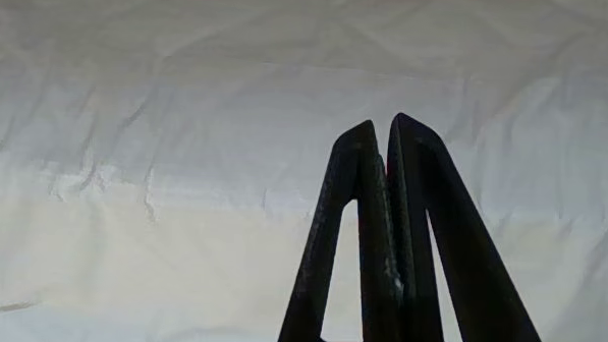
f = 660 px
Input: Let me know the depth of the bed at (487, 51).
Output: 65.4 centimeters
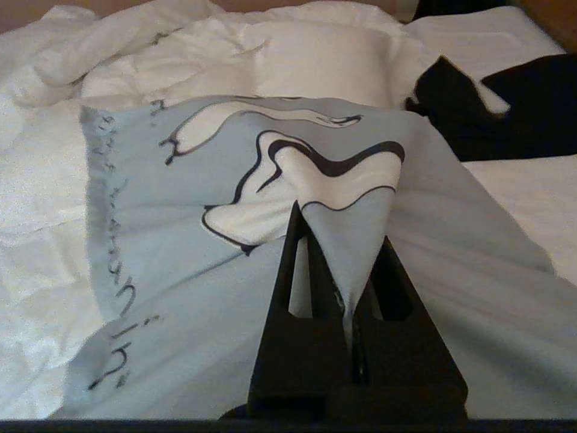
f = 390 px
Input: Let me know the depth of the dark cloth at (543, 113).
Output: 89.6 centimeters
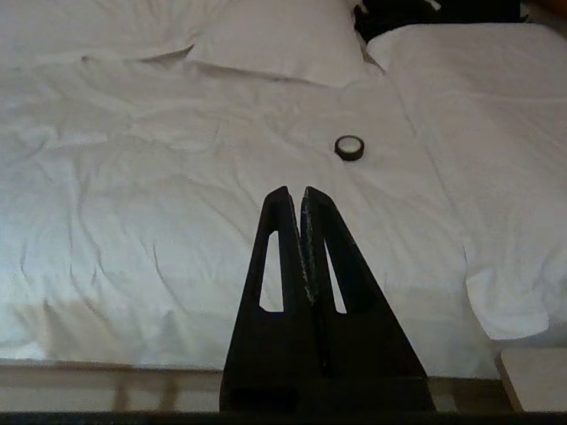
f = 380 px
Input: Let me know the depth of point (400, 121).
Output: 79.7 centimeters
